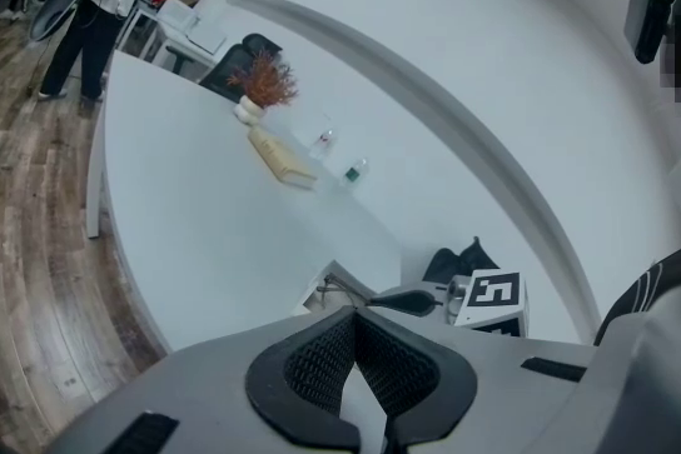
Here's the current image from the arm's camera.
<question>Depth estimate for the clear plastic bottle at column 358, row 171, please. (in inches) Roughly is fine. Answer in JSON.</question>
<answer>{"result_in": 40}</answer>
